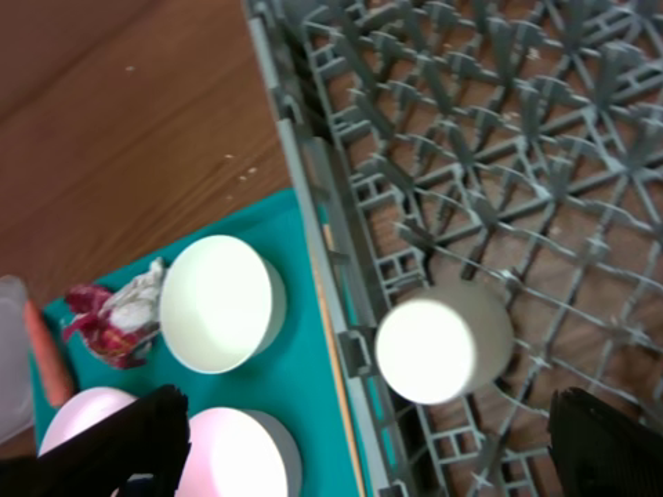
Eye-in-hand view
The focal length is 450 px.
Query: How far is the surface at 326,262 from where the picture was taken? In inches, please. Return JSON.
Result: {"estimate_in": 11.9}
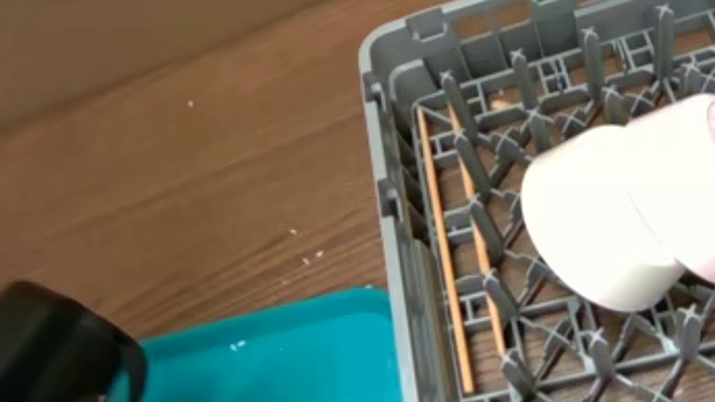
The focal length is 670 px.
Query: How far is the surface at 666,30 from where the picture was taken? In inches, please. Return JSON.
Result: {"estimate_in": 19.0}
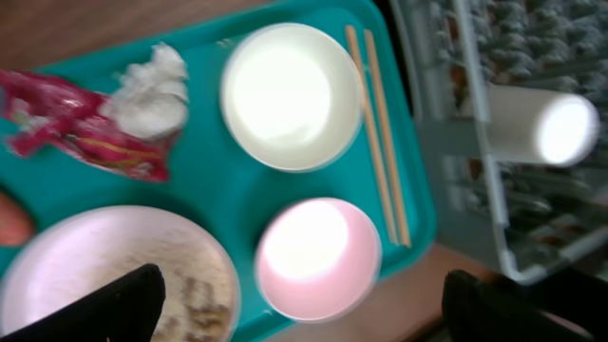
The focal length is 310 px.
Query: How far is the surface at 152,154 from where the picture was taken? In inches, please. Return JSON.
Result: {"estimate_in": 9.9}
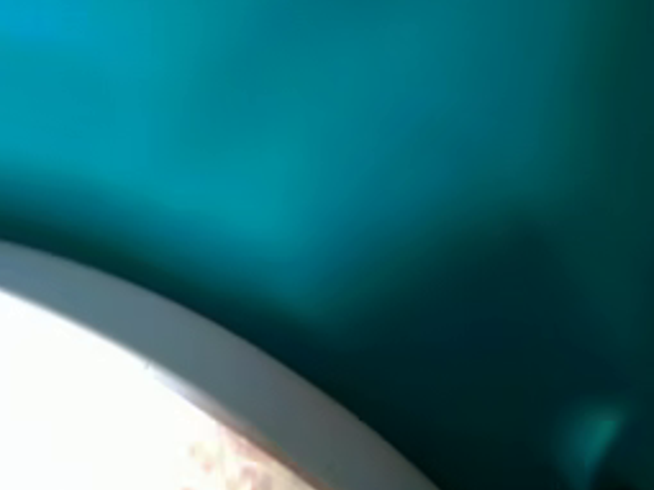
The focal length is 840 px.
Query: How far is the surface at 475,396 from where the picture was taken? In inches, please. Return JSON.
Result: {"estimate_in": 3.8}
